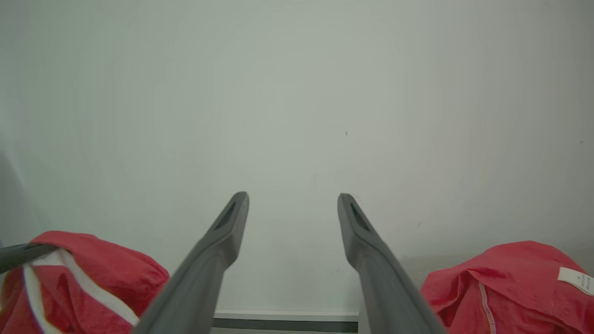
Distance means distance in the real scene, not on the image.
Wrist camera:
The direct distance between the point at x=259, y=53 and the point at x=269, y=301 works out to 692 mm.
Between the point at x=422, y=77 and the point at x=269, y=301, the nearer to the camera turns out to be the point at x=422, y=77.
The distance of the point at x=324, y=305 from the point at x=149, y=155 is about 666 mm.
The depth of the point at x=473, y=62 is 472 mm.
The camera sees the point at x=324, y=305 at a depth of 681 mm.
